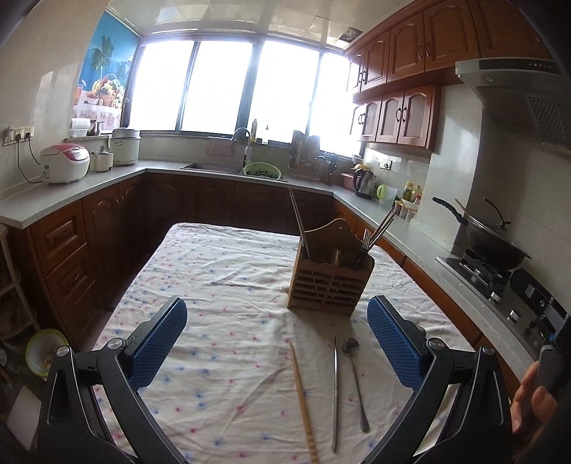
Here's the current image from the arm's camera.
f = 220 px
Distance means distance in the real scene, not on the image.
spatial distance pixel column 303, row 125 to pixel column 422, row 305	2.06 m
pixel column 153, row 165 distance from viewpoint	1.52 m
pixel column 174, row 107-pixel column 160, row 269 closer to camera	Pixel column 160, row 269
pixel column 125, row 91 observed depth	1.56 m
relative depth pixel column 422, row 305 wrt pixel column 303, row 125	-1.59 m
